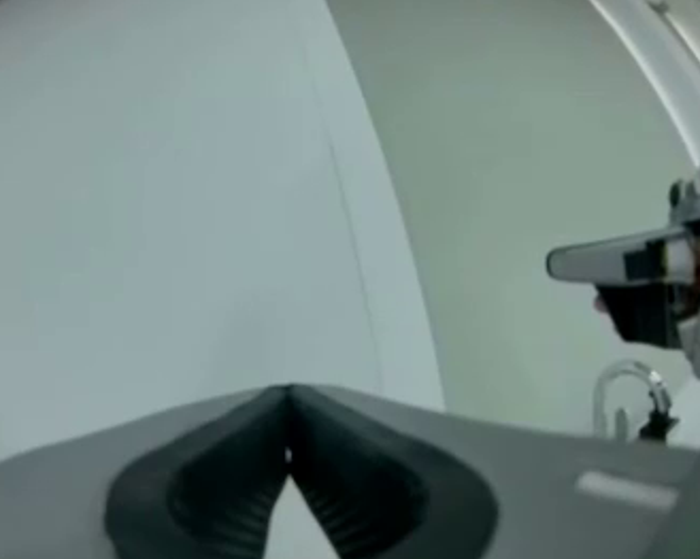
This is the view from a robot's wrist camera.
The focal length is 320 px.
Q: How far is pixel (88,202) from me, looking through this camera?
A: 47.0 centimetres
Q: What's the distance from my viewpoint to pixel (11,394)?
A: 38.4 centimetres
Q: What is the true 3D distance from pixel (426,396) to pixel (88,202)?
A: 70.1 centimetres
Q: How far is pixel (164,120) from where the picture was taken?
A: 52.6 centimetres
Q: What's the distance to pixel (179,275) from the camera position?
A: 48.4 centimetres
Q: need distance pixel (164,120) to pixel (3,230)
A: 44.0 centimetres
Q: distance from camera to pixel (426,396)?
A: 51.9 centimetres
